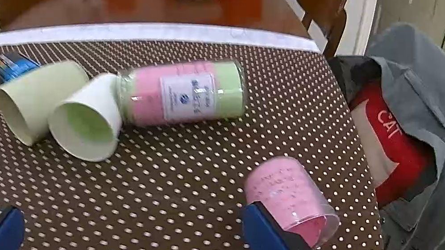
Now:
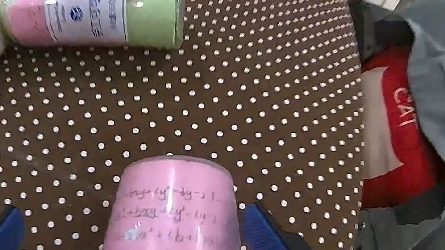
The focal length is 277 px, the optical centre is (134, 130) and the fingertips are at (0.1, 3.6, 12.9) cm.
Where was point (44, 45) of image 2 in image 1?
[152, 124]
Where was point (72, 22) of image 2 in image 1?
[181, 104]
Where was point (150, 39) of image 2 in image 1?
[228, 111]
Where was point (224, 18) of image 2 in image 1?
[256, 95]
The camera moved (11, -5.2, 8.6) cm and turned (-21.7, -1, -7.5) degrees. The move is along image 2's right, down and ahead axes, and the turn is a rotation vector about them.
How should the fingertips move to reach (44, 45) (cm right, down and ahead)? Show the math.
Same point in image 1: (152, 124)
Lens distortion: significant, but it mostly cancels in the depth
Without the rotation = (152, 124) rotated by (21.7, 1, 7.5) degrees = (167, 16)
Disparity in x = 167 - 44 = 123 px
Pixels from centre = 167 - 134 = 33 px
Depth = (focal length * move right - pixels from centre * move ahead) / disparity = (277 * 11 - 33 * 8.6) / 123 = (3047 - 283.8) / 123 = 2763.2 / 123 = 22.5 cm
Right of the camera: about -7.8 cm
Down from the camera: about -7.3 cm
From the fingertips = (right, down, depth) - fingertips = (-7.8, -7.3, 22.5) - (0.1, 3.6, 12.9) = (-7.9, -10.9, 9.6) cm
Would the fingertips close on that exact spot? no
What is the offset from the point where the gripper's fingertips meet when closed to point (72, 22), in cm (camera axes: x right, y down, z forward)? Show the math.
Same point in image 1: (181, 104)
Lens distortion: significant, but it mostly cancels in the depth
Without the rotation = (181, 104) rotated by (21.7, 1, 7.5) degrees = (202, -4)
Disparity in x = 202 - 72 = 130 px
Pixels from centre = 202 - 134 = 68 px
Depth = (focal length * move right - pixels from centre * move ahead) / disparity = (277 * 11 - 68 * 8.6) / 130 = (3047 - 584.8) / 130 = 2462.2 / 130 = 18.9 cm
Right of the camera: about -4.5 cm
Down from the camera: about -7.9 cm
From the fingertips = (right, down, depth) - fingertips = (-4.5, -7.9, 18.9) - (0.1, 3.6, 12.9) = (-4.6, -11.5, 6.0) cm
Would the fingertips close on that exact spot? no
